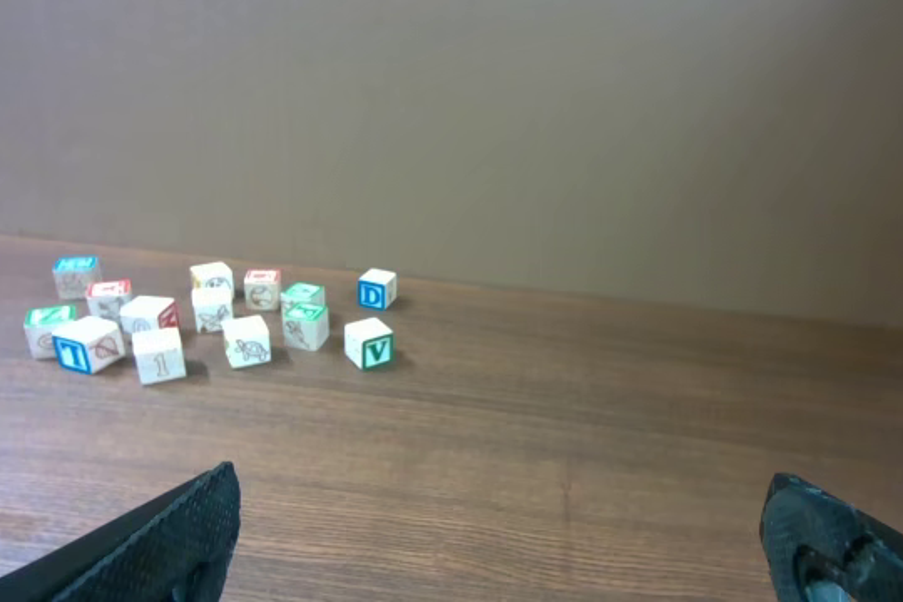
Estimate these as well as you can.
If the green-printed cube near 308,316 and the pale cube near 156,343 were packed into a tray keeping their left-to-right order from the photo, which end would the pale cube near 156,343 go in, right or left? left
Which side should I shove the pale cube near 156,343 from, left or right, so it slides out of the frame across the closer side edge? right
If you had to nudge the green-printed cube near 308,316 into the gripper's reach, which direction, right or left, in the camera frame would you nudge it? right
